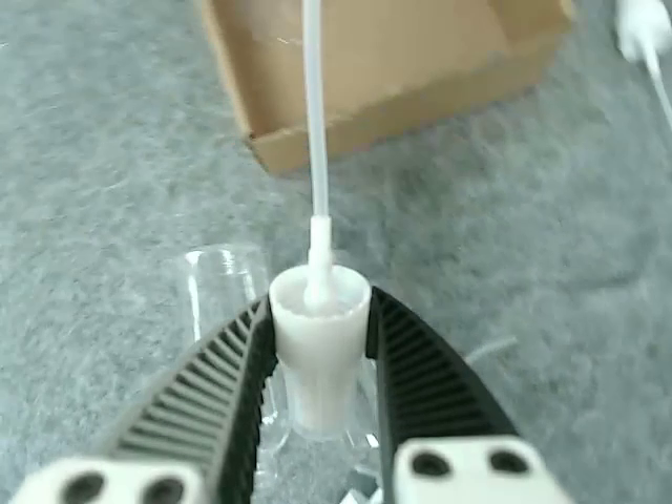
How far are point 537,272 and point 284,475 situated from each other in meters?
0.16

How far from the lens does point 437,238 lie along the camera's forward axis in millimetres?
255

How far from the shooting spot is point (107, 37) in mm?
300

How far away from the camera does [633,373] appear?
232 mm

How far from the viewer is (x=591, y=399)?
23.1 cm

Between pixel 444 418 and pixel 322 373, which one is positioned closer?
pixel 444 418

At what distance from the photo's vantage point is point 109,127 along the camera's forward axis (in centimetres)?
28.5

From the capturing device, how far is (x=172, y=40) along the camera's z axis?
29.5 cm

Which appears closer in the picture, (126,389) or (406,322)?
(406,322)

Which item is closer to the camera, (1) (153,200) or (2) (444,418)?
(2) (444,418)

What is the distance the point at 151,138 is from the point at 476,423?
0.26 m

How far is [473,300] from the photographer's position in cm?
24.6

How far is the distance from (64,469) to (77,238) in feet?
0.75

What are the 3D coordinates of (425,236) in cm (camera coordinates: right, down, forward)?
(5.0, -1.0, 25.6)

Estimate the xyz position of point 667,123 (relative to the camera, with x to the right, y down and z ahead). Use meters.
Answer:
(0.182, -0.072, 0.258)

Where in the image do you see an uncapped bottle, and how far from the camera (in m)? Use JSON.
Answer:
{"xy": [218, 276], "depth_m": 0.258}

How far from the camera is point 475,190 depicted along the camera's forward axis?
25.9 centimetres

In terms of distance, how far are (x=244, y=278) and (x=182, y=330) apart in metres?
0.04
